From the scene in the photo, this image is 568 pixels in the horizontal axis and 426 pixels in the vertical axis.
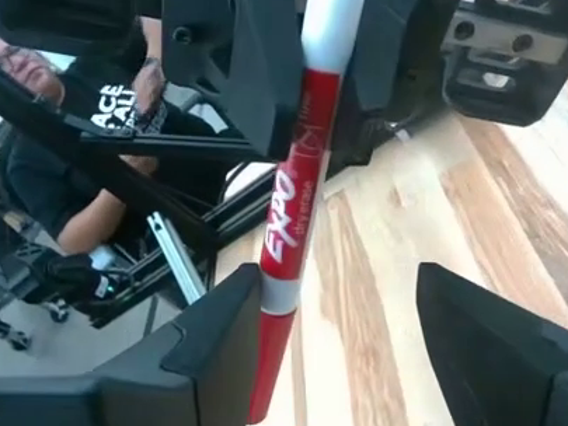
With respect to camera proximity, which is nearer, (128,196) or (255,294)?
(255,294)

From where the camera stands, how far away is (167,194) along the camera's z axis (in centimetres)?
59.4

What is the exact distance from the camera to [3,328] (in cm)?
354.7

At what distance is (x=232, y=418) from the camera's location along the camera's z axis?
7.9 cm

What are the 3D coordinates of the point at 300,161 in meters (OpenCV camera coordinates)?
(0.004, -0.011, 0.097)

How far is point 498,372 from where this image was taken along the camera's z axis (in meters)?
0.07

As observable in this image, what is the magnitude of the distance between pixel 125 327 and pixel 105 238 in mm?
1916

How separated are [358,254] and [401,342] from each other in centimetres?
11.2

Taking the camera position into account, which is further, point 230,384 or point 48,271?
point 48,271

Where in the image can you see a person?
(56, 167)

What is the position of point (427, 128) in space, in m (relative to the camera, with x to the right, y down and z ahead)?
(0.157, -0.093, 0.491)

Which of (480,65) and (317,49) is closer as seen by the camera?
(317,49)

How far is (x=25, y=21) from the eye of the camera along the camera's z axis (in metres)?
0.15

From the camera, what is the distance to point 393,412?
334mm

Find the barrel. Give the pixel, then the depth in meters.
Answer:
(298, 168), 0.098 meters

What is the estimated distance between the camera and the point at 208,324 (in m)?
0.07

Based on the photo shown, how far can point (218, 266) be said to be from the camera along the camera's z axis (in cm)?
62.1

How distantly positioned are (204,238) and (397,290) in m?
0.31
